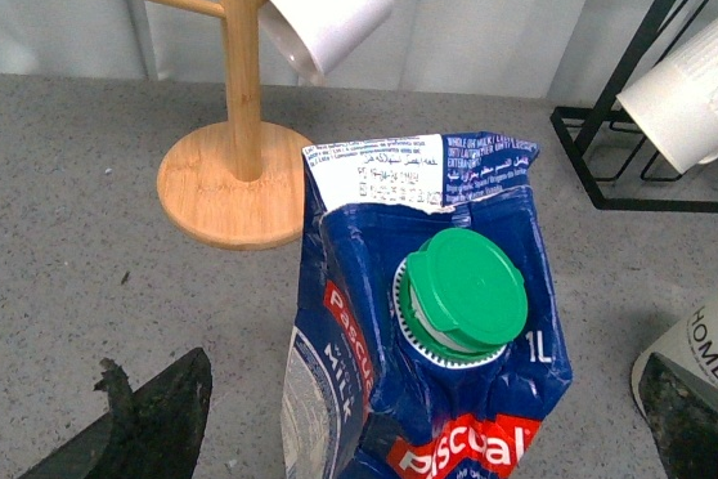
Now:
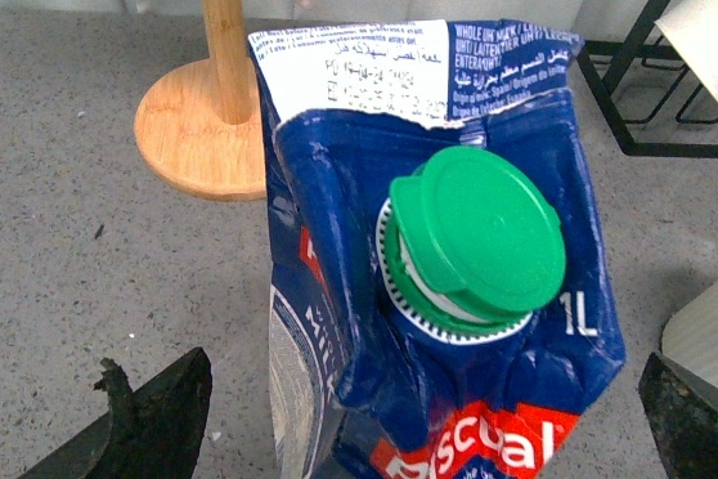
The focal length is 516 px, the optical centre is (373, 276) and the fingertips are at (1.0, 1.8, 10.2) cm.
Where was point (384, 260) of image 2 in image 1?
[399, 308]
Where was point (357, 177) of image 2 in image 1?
[380, 249]
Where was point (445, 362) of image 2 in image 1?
[443, 382]
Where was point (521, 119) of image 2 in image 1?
[496, 205]
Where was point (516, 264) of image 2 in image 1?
[492, 311]
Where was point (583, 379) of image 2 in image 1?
[543, 394]
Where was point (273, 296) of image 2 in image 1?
[295, 336]
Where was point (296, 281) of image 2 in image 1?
[318, 323]
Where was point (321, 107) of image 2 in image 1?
[356, 202]
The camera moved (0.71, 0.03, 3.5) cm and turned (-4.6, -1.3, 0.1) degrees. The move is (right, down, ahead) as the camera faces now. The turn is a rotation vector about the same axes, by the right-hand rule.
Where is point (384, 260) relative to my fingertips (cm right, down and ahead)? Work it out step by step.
Match in image 1: (399, 308)
Lens distortion: small
Without the rotation = (399, 308) rotated by (4.6, 1.3, -0.1) degrees = (411, 266)
Shift in x = 411 - 384 = 27 px
Pixels from centre = 411 - 373 = 38 px
Depth = (focal length * move right - pixels from centre * move ahead) / shift = (516 * 0.71 - 38 * 3.5) / 27 = (366.36 - 133) / 27 = 233.36 / 27 = 8.6 cm
Right of the camera = (x - centre x) * depth / focal length = (384 - 373) * 8.6 / 516 = 0.2 cm
Down from the camera = (y - centre y) * depth / focal length = (260 - 276) * 8.6 / 516 = -0.3 cm
From the fingertips = (right, down, depth) - fingertips = (0.2, -0.3, 8.6) - (1.0, 1.8, 10.2) = (-0.8, -2.1, -1.6) cm
Is that point where the fingertips would close? no
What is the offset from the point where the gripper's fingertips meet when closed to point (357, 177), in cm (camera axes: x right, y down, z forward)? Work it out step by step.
Match in image 1: (380, 249)
Lens distortion: small
Without the rotation = (380, 249) rotated by (4.6, 1.3, -0.1) degrees = (392, 207)
Shift in x = 392 - 357 = 35 px
Pixels from centre = 392 - 373 = 19 px
Depth = (focal length * move right - pixels from centre * move ahead) / shift = (516 * 0.71 - 19 * 3.5) / 35 = (366.36 - 66.5) / 35 = 299.86 / 35 = 8.6 cm
Right of the camera = (x - centre x) * depth / focal length = (357 - 373) * 8.6 / 516 = -0.3 cm
Down from the camera = (y - centre y) * depth / focal length = (177 - 276) * 8.6 / 516 = -1.6 cm
From the fingertips = (right, down, depth) - fingertips = (-0.3, -1.6, 8.6) - (1.0, 1.8, 10.2) = (-1.3, -3.4, -1.6) cm
Is that point where the fingertips would close? no
